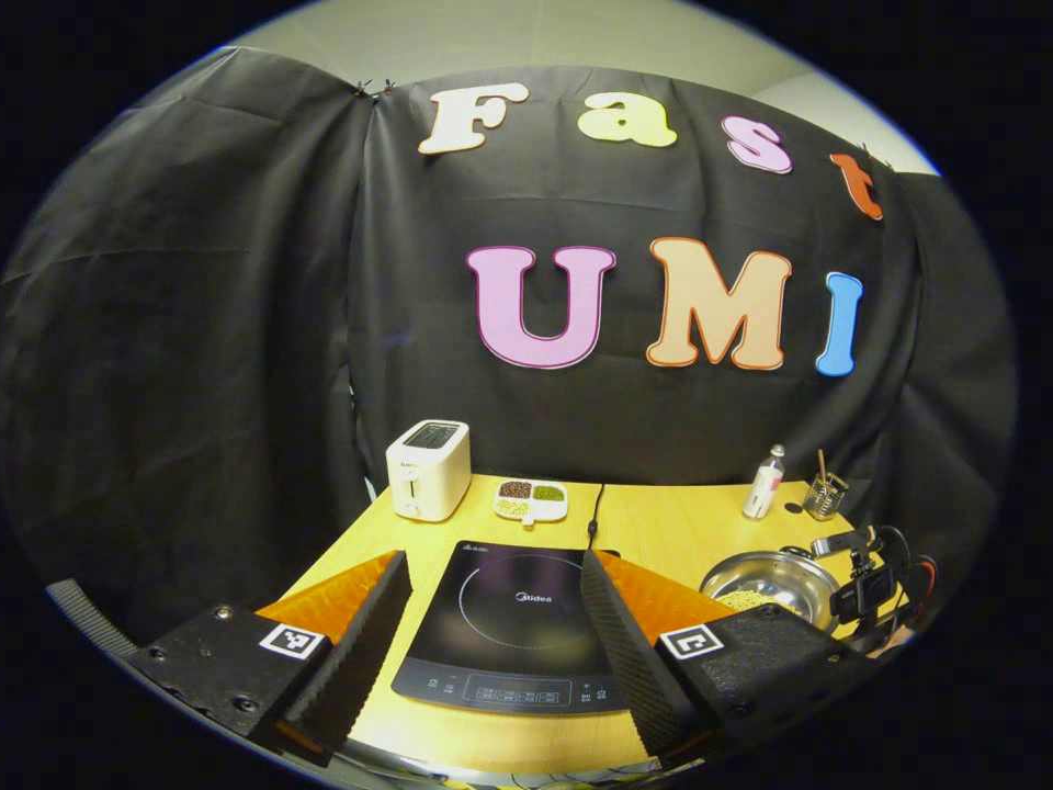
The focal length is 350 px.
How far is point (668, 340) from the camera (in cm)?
69.8
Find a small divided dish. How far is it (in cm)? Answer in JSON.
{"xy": [533, 500], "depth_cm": 73.7}
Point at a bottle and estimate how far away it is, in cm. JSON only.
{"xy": [772, 467], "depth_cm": 56.3}
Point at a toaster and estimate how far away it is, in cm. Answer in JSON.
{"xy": [426, 456], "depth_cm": 63.3}
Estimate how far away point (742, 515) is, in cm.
62.4
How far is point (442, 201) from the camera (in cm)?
72.6
